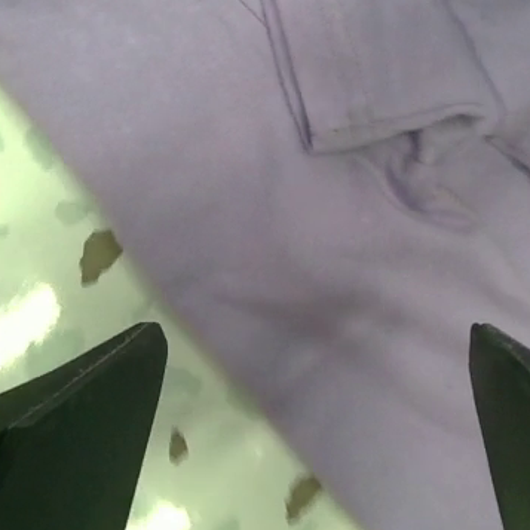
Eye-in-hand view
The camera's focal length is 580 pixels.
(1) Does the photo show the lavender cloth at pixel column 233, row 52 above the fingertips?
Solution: Yes.
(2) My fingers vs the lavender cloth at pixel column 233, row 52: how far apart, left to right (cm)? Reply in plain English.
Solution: The lateral offset of the lavender cloth from the gripper fingertips is 2.8 cm left.
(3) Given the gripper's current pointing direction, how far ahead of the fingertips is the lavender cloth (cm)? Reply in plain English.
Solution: Depth-wise, along the approach, the lavender cloth lies in front of the fingers by 9.2 cm.
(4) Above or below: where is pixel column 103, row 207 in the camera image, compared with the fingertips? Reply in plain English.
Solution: In the camera image, pixel column 103, row 207 is above the fingertips.
